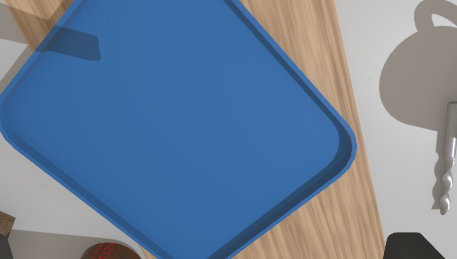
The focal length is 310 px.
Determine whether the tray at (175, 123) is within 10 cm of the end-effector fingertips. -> no
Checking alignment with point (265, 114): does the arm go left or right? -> right
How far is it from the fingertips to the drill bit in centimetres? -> 25.6
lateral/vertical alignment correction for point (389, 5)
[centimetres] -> right by 12.3, up by 6.8
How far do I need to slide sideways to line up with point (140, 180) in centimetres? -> left by 7.1
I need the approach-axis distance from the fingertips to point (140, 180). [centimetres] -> 17.4
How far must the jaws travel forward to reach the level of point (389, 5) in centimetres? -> 17.5
